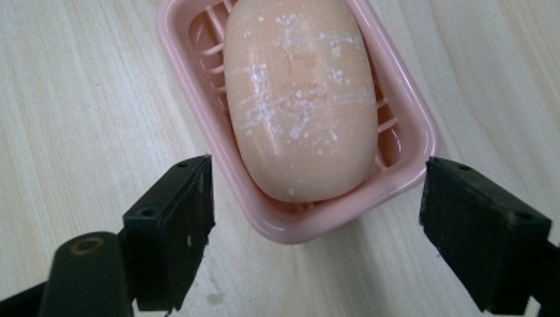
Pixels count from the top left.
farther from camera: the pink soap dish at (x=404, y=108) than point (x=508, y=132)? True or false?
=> False
